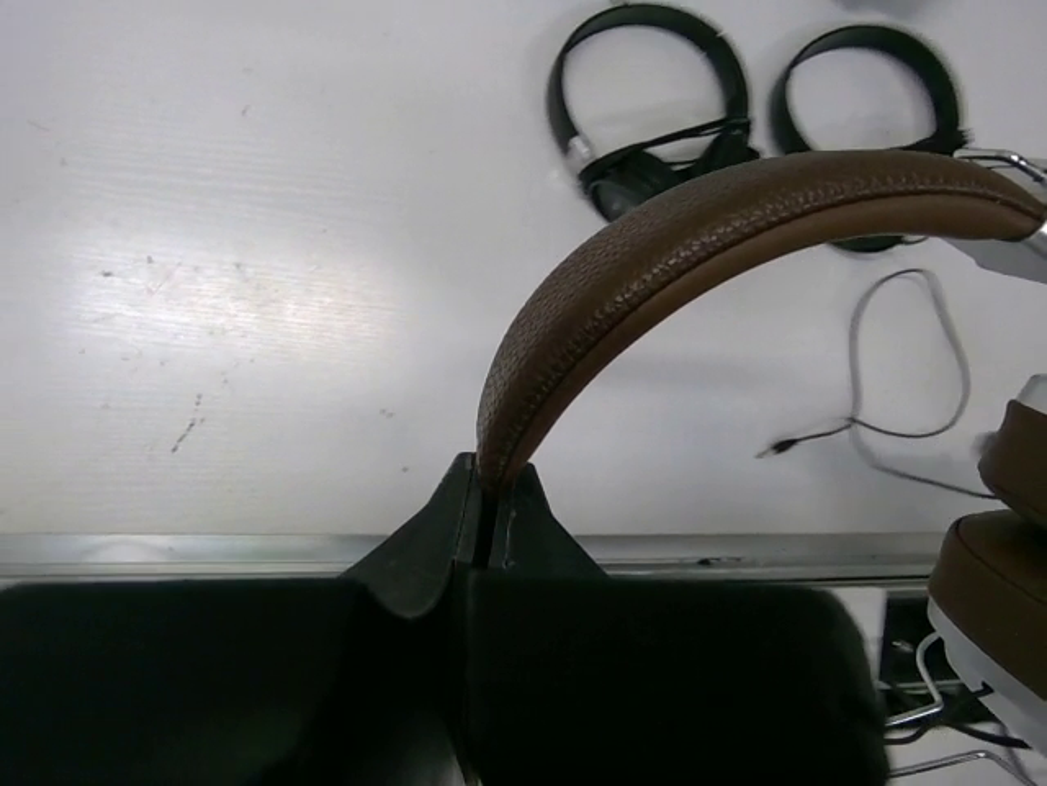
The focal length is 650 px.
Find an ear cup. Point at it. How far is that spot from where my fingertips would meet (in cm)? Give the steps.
Where the fingertips would meet: at (497, 471), depth ≈ 14.9 cm
Ear cup: at (642, 176), depth ≈ 40.8 cm
Forward = object depth - fingertip depth = 40.8 - 14.9 = 25.9 cm
Right of the fingertips ≈ 8.1 cm
Down from the fingertips ≈ -15.8 cm
Total distance = √(forward² + right² + down²) = √(25.9² + 8.1² + (-15.8)²) = 31.4 cm
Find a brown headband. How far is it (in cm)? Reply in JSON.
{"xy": [743, 216], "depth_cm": 10.1}
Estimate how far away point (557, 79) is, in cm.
42.5
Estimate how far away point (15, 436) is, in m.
0.383
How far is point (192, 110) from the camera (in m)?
0.396
